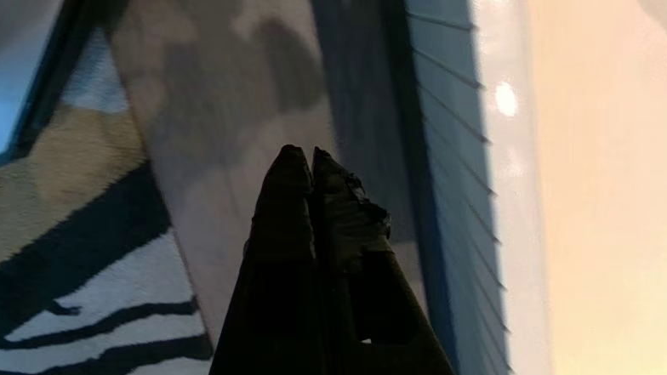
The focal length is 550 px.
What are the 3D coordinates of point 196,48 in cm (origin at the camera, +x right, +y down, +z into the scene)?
(-15.6, -15.8, 60.7)

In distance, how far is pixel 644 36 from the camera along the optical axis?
325 mm

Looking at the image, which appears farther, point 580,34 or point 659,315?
point 659,315

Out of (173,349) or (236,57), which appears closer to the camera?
(236,57)

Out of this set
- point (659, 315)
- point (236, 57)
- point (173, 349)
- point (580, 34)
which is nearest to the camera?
point (580, 34)

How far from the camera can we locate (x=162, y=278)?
2.265 feet

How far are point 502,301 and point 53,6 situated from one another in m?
0.34

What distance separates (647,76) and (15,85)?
413 millimetres

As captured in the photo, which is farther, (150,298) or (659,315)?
(150,298)

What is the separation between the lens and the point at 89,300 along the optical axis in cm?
69.4

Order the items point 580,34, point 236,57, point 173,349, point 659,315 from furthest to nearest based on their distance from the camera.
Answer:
point 173,349 → point 236,57 → point 659,315 → point 580,34

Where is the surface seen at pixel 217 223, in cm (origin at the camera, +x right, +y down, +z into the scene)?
(-14.6, 4.5, 67.2)

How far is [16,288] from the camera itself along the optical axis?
0.69 m

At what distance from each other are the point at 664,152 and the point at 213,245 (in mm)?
488

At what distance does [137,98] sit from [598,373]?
52.1cm

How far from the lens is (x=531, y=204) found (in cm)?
21.6

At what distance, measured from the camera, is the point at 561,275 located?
0.38 meters

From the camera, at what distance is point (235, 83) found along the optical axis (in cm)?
62.1

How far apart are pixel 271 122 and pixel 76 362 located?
0.44 meters

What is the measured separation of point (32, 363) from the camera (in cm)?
71.9

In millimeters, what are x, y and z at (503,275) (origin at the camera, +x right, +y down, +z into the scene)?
(65, 35, 224)

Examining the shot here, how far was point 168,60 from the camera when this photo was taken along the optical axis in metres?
0.61

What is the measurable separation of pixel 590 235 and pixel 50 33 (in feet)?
1.26
